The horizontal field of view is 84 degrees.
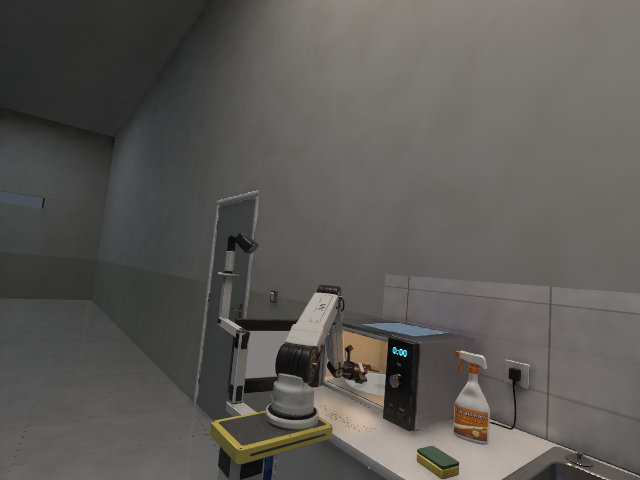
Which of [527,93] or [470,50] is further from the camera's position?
[470,50]

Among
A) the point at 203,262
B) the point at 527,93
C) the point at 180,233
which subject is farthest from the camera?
the point at 180,233

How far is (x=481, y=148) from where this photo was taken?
4.896ft

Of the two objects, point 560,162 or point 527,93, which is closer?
point 560,162

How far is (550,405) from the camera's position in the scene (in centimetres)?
118.3

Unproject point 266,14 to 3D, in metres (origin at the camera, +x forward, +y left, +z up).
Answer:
(3.359, 0.508, 2.142)

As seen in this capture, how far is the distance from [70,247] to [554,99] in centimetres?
1202.9

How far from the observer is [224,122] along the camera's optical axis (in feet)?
12.655

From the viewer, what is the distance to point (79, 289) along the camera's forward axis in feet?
33.839

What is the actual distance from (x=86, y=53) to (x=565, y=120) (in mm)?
7903

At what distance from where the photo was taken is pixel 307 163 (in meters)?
2.498

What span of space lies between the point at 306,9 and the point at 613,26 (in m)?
2.227

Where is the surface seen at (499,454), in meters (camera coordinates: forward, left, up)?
(1.049, -0.533, -0.636)

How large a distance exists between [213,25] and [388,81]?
12.145 feet

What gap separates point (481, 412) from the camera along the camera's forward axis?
1109mm

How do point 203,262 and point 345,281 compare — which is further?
point 203,262

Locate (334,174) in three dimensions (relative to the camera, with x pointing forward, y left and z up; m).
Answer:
(2.244, -0.092, 0.416)

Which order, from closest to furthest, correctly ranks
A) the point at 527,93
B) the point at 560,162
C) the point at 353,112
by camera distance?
the point at 560,162 → the point at 527,93 → the point at 353,112

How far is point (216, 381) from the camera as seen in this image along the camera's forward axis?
10.500ft

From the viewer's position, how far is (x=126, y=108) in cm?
872.2

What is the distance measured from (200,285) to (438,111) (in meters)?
3.017

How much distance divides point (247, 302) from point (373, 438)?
198.9cm

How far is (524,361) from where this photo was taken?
49.63 inches
